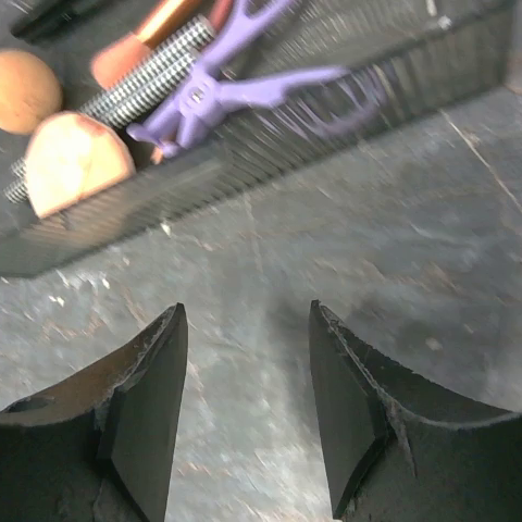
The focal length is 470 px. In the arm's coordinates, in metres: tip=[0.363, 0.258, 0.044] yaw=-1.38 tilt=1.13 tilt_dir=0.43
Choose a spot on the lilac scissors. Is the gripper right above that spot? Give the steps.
Lilac scissors: pixel (207, 92)
Going straight down, the gripper lands at: (287, 320)
Offset right in the image ~ -0.021 m
Offset up in the image ~ 0.087 m
Image right, in the arm's axes = (cos(yaw), sin(yaw)) = (cos(-1.38), sin(-1.38)) = (0.190, -0.982)
Image up, in the arm's axes = (-sin(yaw), cos(yaw)) = (0.982, 0.190)
Move = offset right * image right + offset up * image up = -0.021 * (0.190, -0.982) + 0.087 * (0.982, 0.190) = (0.081, 0.037) m
Goal = tip + move = (0.363, 0.258) + (0.081, 0.037) = (0.444, 0.295) m
Length of the move = sqrt(0.081**2 + 0.037**2) = 0.089 m
Lined up (within 0.02 m)? 0.089 >= 0.02, so no
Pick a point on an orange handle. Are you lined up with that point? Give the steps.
Orange handle: pixel (161, 23)
Going straight down, the gripper lands at: (287, 320)
Offset right in the image ~ -0.049 m
Offset up in the image ~ 0.131 m
Image right, in the arm's axes = (cos(yaw), sin(yaw)) = (cos(-1.38), sin(-1.38)) = (0.190, -0.982)
Image up, in the arm's axes = (-sin(yaw), cos(yaw)) = (0.982, 0.190)
Move = offset right * image right + offset up * image up = -0.049 * (0.190, -0.982) + 0.131 * (0.982, 0.190) = (0.119, 0.073) m
Goal = tip + move = (0.363, 0.258) + (0.119, 0.073) = (0.482, 0.331) m
Length of the move = sqrt(0.119**2 + 0.073**2) = 0.140 m
Lined up (within 0.02 m)? 0.140 >= 0.02, so no
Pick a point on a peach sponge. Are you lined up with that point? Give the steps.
Peach sponge: pixel (73, 161)
Going straight down, the gripper lands at: (287, 320)
Offset right in the image ~ -0.087 m
Offset up in the image ~ 0.070 m
Image right, in the arm's axes = (cos(yaw), sin(yaw)) = (cos(-1.38), sin(-1.38)) = (0.190, -0.982)
Image up, in the arm's axes = (-sin(yaw), cos(yaw)) = (0.982, 0.190)
Move = offset right * image right + offset up * image up = -0.087 * (0.190, -0.982) + 0.070 * (0.982, 0.190) = (0.052, 0.099) m
Goal = tip + move = (0.363, 0.258) + (0.052, 0.099) = (0.415, 0.357) m
Length of the move = sqrt(0.052**2 + 0.099**2) = 0.112 m
Lined up (within 0.02 m)? 0.112 >= 0.02, so no
